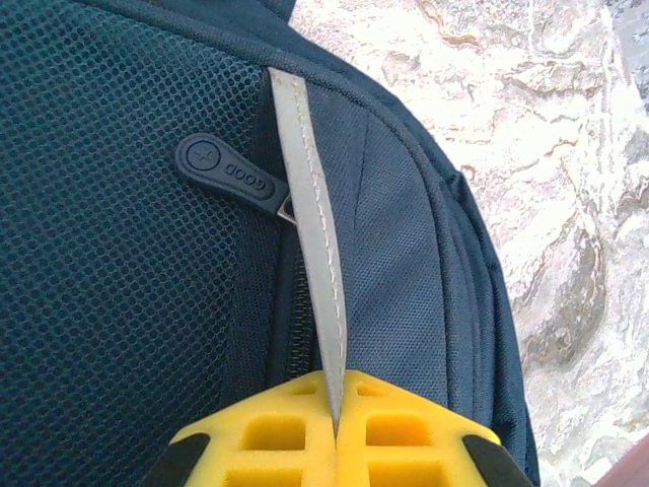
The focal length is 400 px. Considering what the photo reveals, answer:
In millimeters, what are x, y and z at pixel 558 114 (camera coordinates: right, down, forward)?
(175, -99, 301)

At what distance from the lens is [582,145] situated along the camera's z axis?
12.22 inches

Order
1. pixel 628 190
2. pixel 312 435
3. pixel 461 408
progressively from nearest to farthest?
pixel 312 435, pixel 461 408, pixel 628 190

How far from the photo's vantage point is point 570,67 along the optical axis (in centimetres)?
31.4

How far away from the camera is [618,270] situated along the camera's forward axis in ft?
1.029

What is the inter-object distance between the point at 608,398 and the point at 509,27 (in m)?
0.283

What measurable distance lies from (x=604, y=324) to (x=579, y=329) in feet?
0.102

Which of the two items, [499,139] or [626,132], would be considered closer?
[499,139]

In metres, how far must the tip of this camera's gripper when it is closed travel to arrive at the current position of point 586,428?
0.277

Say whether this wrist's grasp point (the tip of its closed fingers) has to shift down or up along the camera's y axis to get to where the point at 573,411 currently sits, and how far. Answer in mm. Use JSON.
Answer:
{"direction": "down", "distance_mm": 82}

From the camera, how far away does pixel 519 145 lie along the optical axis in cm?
27.9

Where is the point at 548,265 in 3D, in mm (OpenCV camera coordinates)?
(154, 15, 279)

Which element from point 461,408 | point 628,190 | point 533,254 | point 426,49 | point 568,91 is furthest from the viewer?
point 628,190

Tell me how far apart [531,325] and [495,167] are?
0.109 meters

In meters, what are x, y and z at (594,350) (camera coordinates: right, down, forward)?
(0.196, 0.079, 0.291)

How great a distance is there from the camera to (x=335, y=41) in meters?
0.222

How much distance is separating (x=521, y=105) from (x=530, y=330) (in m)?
0.159

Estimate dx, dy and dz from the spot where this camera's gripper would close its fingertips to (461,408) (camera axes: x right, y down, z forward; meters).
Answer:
(0.034, 0.009, 0.013)

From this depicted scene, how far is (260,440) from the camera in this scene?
0.072m

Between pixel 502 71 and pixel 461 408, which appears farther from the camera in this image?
pixel 502 71

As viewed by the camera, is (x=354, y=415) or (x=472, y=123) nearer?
(x=354, y=415)

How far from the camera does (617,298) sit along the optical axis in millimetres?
309

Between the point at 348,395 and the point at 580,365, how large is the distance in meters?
0.278

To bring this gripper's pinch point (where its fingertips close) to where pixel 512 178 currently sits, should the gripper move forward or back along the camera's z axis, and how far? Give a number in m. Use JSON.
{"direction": "forward", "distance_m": 0.179}

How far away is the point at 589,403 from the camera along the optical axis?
0.929 ft

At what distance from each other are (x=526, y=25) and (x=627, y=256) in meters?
0.199

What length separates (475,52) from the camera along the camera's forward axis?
26.9 cm
